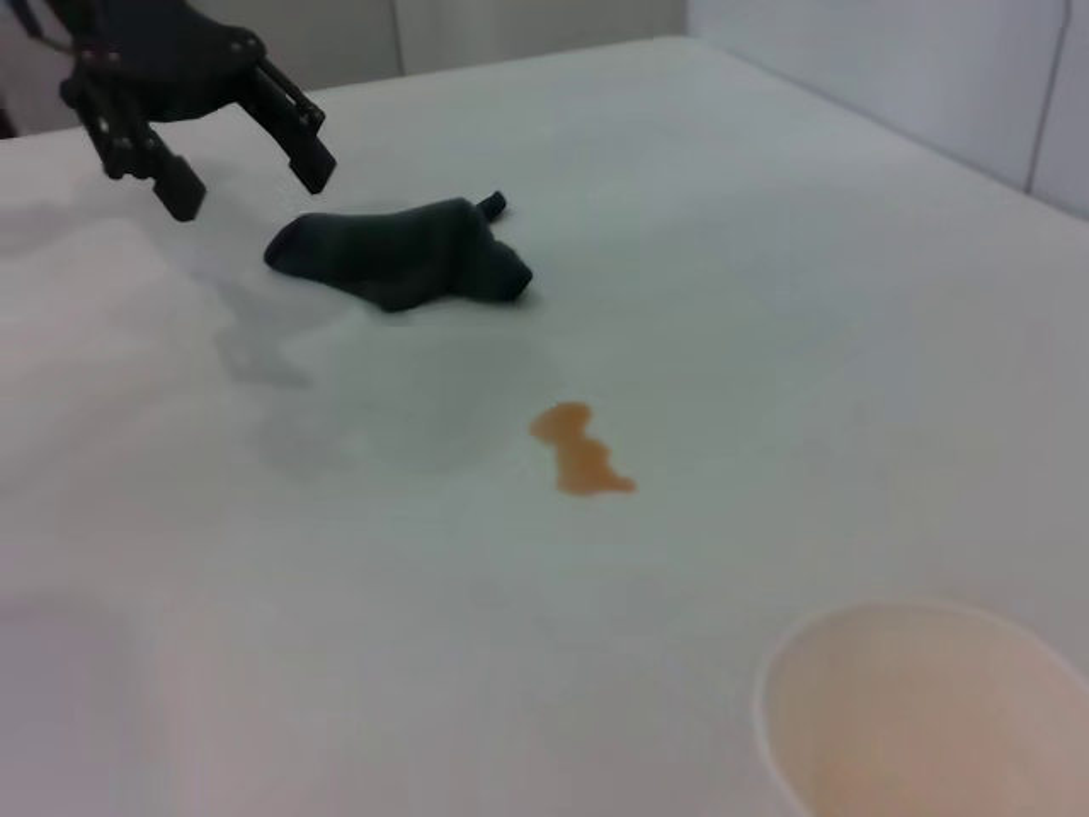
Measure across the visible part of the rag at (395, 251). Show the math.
True span ~ 4.9 cm
Opposite edges: (392, 213), (402, 311)
Span in the image = sqrt((402 - 392)**2 + (311 - 213)**2) = 99 px
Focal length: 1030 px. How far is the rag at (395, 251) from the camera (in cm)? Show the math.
Distance = focal length * true span / span in the image = 1030 * 4.9 / 99 = 51.0 cm
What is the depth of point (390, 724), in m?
0.305
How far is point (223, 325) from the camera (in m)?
0.502
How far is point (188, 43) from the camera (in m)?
0.418
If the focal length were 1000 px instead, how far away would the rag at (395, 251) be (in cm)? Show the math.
Distance = focal length * true span / span in the image = 1000 * 4.9 / 99 = 49.5 cm
